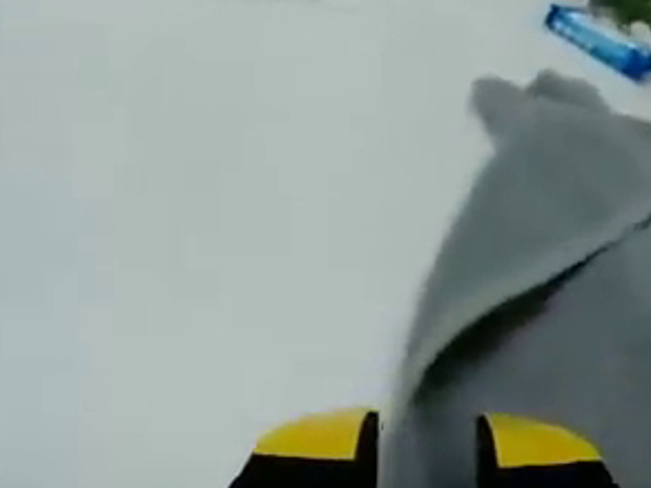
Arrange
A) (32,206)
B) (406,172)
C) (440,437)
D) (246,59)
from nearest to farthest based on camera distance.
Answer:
(440,437), (32,206), (406,172), (246,59)

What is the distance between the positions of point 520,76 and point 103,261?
1.209 ft

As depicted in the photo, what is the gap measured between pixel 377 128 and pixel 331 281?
0.117 metres

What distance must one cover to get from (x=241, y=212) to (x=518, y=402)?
12.8 centimetres

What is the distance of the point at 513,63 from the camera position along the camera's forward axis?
1.326ft

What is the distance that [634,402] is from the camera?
14.8 centimetres

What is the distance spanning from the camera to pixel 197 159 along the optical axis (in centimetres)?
20.9

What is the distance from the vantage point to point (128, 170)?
0.194m

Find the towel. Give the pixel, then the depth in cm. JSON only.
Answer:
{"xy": [645, 301], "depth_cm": 18.3}

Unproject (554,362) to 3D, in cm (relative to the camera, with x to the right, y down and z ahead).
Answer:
(8.4, 4.6, 16.0)

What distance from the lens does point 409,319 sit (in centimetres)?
16.8

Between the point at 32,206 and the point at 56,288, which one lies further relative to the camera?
the point at 32,206

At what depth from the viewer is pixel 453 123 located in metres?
0.280

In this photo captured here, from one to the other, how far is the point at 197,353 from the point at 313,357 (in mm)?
37

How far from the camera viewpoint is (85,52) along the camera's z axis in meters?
0.259

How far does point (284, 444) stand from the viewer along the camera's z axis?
0.327ft

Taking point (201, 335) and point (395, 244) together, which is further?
point (395, 244)

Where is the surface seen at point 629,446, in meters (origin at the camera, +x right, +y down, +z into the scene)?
(0.107, 0.078, 0.136)
